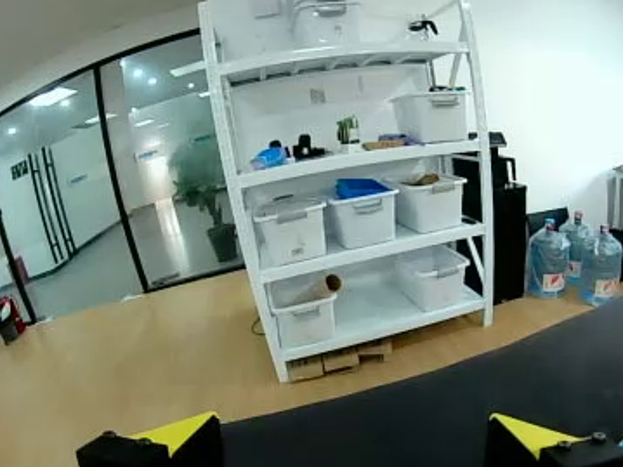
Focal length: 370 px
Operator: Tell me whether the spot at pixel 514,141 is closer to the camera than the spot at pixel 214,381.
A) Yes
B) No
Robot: B
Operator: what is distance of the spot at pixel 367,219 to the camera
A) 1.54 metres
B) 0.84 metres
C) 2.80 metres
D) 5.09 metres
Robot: A
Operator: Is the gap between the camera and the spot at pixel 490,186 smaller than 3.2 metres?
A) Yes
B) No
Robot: A
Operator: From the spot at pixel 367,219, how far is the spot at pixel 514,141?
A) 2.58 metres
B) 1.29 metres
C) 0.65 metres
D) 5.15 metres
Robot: B
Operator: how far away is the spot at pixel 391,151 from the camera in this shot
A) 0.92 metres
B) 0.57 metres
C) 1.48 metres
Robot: C
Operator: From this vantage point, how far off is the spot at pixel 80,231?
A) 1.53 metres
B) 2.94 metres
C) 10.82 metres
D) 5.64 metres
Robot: B
